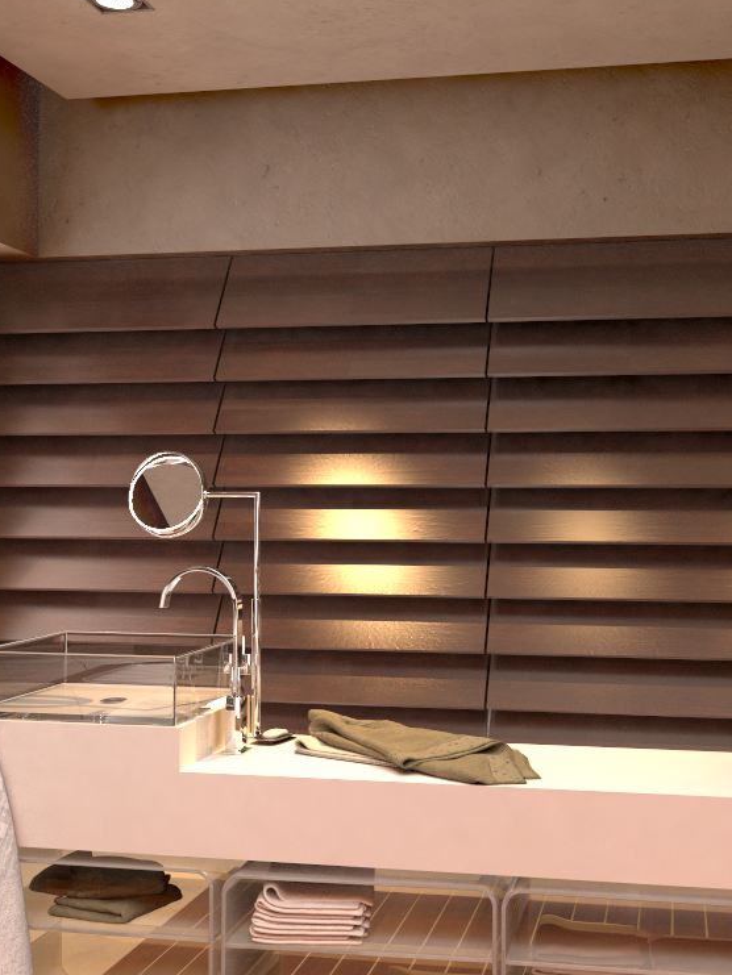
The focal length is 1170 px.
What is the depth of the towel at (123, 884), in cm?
229.4
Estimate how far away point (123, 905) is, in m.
2.228
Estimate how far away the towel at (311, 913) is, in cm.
214.6
